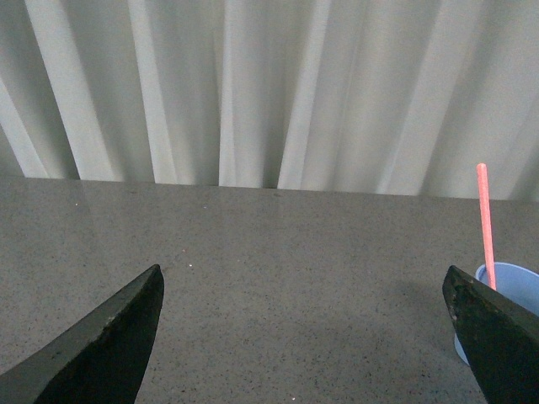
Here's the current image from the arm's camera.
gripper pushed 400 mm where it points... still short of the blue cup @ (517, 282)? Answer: no
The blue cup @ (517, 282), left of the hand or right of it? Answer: right
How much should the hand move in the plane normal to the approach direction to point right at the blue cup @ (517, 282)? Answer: right: 252 mm, down: 174 mm
